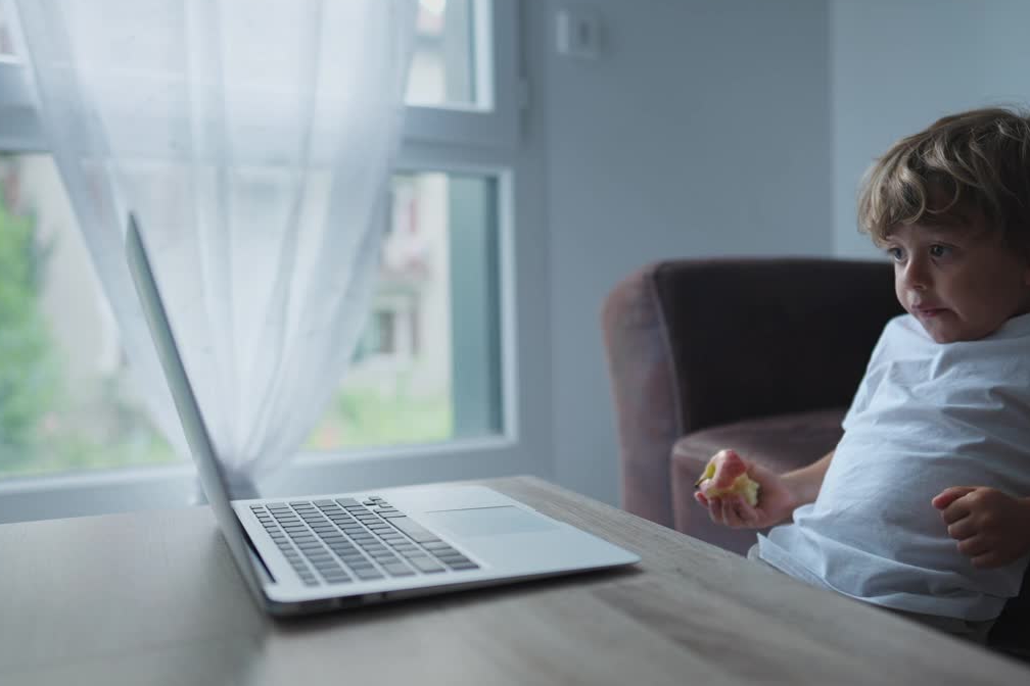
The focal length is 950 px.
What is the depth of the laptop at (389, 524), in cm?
64.1
